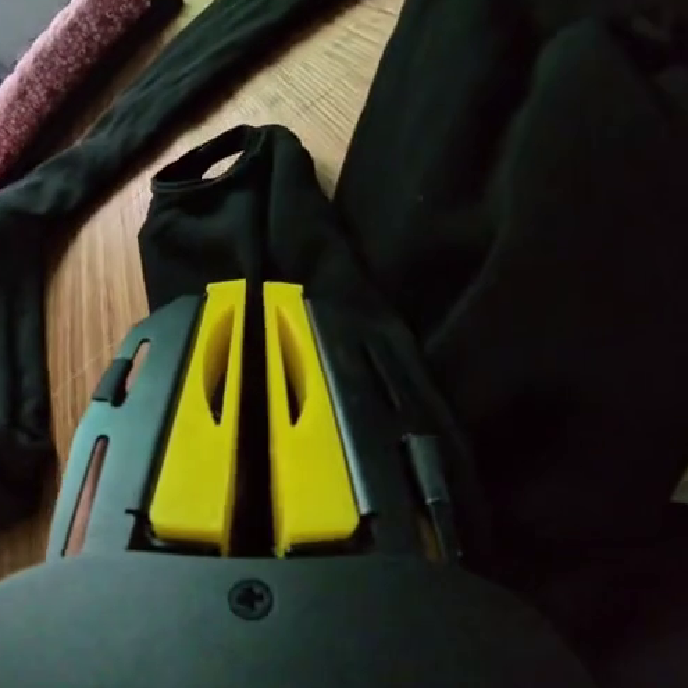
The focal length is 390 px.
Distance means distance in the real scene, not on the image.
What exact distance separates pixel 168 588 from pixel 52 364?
31.6cm

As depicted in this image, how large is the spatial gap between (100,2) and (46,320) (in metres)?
0.49

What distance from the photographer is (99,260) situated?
0.29 meters

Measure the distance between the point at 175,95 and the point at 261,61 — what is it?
0.09 metres

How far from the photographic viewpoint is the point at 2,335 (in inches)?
9.89

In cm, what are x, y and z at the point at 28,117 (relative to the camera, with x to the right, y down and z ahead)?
(-48.8, -35.9, 41.6)

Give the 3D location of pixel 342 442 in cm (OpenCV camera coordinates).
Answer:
(0.0, 2.0, 8.0)

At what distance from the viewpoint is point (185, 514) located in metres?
0.06

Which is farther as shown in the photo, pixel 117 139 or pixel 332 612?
pixel 117 139

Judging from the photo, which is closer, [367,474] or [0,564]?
[367,474]

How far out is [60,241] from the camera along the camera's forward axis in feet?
1.11

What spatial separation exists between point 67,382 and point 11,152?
51.5 centimetres

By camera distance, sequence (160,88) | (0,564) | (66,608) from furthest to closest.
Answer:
(160,88) → (0,564) → (66,608)

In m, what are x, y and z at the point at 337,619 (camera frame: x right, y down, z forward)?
(0.001, 0.039, 0.050)

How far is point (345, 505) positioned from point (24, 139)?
72.8cm

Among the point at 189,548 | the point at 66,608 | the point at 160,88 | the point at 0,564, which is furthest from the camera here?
the point at 160,88

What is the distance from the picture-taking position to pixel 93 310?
0.27 meters

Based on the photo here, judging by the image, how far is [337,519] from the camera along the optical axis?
69 millimetres

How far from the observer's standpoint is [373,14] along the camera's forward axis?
0.24 meters

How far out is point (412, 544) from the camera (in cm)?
6.7

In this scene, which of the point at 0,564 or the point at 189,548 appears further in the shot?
the point at 0,564

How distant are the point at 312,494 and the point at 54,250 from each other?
1.388 ft

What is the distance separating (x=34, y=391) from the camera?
24.4cm
